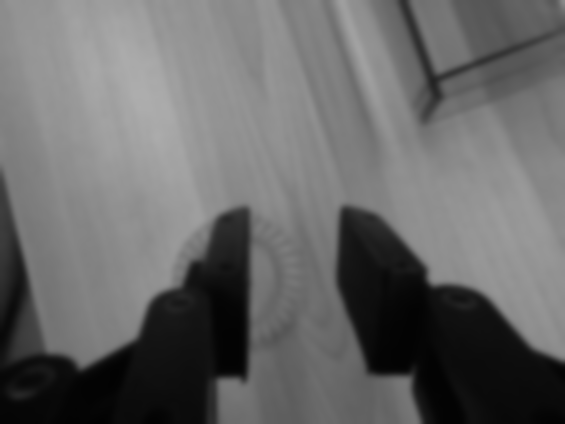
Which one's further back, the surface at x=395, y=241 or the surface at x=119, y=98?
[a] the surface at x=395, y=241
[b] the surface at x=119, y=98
b
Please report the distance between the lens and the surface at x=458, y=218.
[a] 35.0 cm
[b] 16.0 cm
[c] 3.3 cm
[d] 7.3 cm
b
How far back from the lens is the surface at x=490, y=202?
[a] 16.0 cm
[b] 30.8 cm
a
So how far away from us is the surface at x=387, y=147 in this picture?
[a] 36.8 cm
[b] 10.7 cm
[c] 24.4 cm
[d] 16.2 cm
d
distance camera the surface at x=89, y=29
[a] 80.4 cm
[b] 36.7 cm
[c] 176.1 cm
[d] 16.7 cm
d
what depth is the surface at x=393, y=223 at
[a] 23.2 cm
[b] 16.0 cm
b
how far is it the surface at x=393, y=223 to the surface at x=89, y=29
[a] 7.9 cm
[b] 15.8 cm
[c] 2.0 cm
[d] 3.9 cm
b
